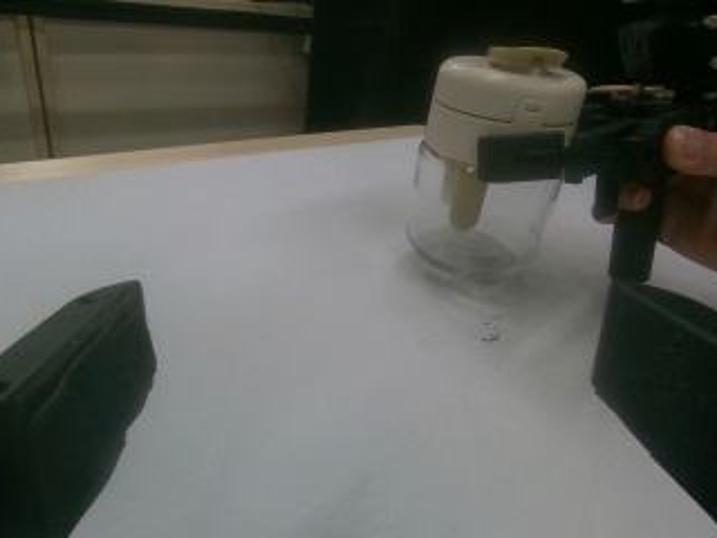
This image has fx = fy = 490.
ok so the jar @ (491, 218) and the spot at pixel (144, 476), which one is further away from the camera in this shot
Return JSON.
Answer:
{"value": "jar @ (491, 218)"}
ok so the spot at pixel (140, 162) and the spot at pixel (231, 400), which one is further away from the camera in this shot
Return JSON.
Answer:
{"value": "spot at pixel (140, 162)"}
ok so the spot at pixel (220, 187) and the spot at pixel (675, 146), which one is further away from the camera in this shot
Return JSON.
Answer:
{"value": "spot at pixel (220, 187)"}
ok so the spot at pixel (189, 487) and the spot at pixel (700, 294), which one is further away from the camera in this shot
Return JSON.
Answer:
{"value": "spot at pixel (700, 294)"}
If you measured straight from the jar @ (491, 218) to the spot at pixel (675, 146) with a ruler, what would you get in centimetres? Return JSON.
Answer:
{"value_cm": 8.8}
